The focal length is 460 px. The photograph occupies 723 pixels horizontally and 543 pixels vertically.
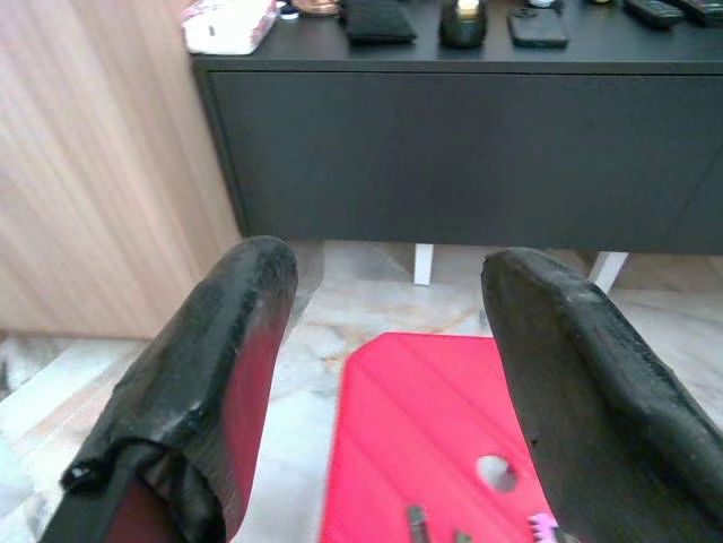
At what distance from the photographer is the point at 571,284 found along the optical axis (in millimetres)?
73

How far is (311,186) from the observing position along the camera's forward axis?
0.820m

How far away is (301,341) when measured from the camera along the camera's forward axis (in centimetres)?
100.9

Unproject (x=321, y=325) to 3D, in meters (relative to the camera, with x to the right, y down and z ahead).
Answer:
(-0.089, 0.133, 1.040)

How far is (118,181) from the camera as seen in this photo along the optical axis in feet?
2.057

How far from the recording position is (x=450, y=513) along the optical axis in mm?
331

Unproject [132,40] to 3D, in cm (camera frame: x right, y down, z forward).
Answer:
(-27.3, -27.1, 54.7)

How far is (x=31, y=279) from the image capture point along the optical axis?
812mm

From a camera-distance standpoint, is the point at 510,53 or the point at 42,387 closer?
the point at 510,53

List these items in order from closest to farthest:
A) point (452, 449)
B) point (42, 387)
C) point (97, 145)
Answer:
1. point (452, 449)
2. point (97, 145)
3. point (42, 387)

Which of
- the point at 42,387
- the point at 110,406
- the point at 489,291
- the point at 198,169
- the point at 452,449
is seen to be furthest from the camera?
the point at 42,387

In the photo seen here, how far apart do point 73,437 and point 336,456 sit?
73.8 cm

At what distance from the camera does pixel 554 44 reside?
0.663m

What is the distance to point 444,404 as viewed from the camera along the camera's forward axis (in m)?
0.399

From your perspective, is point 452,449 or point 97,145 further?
point 97,145

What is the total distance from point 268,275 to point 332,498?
1.044ft

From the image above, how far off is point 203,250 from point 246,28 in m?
0.345

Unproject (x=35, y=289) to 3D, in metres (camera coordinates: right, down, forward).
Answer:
(-0.591, 0.041, 0.830)

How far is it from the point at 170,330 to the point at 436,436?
35.1cm

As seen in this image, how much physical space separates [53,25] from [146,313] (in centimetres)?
51.0

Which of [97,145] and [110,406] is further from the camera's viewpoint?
[97,145]

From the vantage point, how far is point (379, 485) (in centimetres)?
35.0

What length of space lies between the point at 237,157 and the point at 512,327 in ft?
2.519
